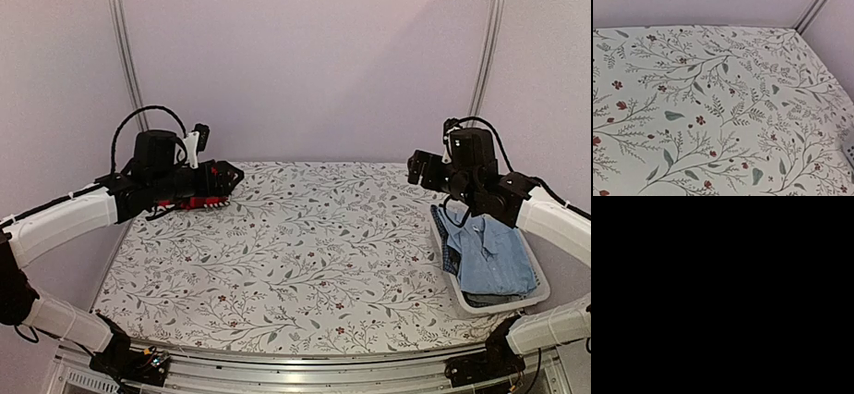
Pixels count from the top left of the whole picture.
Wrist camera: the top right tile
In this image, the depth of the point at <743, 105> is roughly 53.8 centimeters.
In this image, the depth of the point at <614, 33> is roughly 50.2 centimeters.
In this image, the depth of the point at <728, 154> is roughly 44.9 centimeters.
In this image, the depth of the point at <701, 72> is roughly 54.0 centimeters.
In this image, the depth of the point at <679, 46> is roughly 56.1 centimeters.
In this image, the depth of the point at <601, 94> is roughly 40.6 centimeters.
